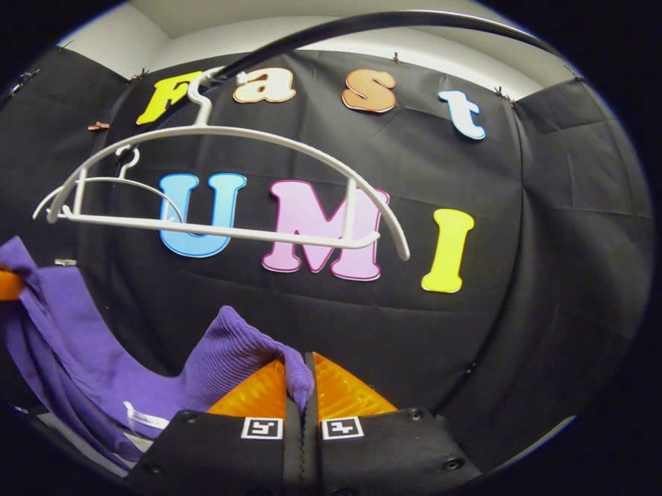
Let me know the depth of pixel (x=321, y=191). (in centimeters) Use a full sentence. -> Along the camera's viewing axis, pixel (x=321, y=191) is 68.7 cm out.
Let me know the depth of pixel (x=359, y=82). (in centimeters) Use a full sentence. -> From where the picture was taken, pixel (x=359, y=82) is about 68.2 cm away.
Quick one: depth of pixel (x=192, y=155), in centimeters? Use a full sentence. -> Pixel (x=192, y=155) lies at roughly 64.5 cm from the camera.
Can you estimate how far pixel (x=473, y=278) is from pixel (x=450, y=140), in centimeters? Use a full sentence. -> The distance from pixel (x=450, y=140) to pixel (x=473, y=278) is 56.1 cm.
Camera-to-pixel (x=473, y=278) range, in centimeters? Use a full sentence. -> The z-distance from the camera to pixel (x=473, y=278) is 74.3 cm.
does pixel (x=352, y=308) exceed 30 cm in distance from the camera
Return a boolean. -> true
How far does the camera sit from pixel (x=450, y=140), in centimeters? Use a full sentence. -> Pixel (x=450, y=140) has a depth from the camera of 70.8 cm.
